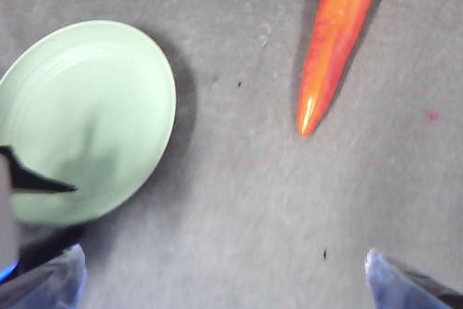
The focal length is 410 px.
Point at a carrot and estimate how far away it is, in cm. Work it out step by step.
Pixel: (331, 40)
Edge pixels: (311, 37), (351, 52)
Span in the image = √((351 - 311)² + (52 - 37)²) = 43 px
Physical span ≈ 3.4 cm
Distance from the camera = focal length · physical span / span in the image = 410 · 3.4 / 43 = 32.4 cm
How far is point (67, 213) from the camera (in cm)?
37.6
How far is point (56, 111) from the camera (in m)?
0.411
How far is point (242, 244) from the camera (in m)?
0.330
